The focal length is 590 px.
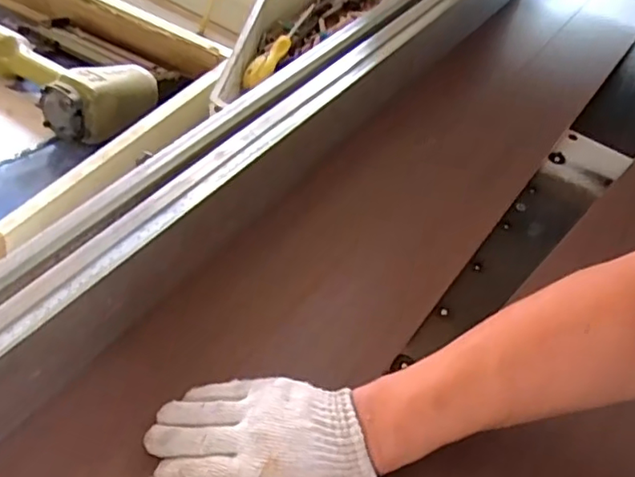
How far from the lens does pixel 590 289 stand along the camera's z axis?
400 millimetres

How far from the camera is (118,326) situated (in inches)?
19.66

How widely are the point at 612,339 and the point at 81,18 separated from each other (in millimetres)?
877

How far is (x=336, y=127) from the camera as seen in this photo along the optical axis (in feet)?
2.263

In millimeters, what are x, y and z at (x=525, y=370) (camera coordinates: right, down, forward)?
(144, 92, 404)

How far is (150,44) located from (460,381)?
704 millimetres

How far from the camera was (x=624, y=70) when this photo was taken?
3.109ft

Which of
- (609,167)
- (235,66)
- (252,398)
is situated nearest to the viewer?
(252,398)

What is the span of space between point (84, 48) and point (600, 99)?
2.550 ft

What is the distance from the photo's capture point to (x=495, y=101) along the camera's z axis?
1071 millimetres

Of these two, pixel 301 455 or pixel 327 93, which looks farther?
pixel 327 93

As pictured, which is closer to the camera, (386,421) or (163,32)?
(386,421)

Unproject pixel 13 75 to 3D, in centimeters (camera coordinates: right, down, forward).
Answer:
(-42.0, -22.4, 82.8)

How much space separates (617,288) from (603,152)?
1.677 feet

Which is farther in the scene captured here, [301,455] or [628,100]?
[628,100]

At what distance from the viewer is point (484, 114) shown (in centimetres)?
107.0

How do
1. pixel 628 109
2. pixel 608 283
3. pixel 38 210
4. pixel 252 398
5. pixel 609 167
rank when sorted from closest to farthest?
pixel 608 283
pixel 252 398
pixel 38 210
pixel 609 167
pixel 628 109

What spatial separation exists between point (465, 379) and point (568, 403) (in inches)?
2.81

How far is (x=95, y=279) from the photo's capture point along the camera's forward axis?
1.516 feet

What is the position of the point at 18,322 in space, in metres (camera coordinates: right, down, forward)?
(-0.219, 0.062, 0.429)

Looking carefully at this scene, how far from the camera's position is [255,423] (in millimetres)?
414

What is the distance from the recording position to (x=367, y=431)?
0.420m

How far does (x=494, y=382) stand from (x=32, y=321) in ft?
1.099
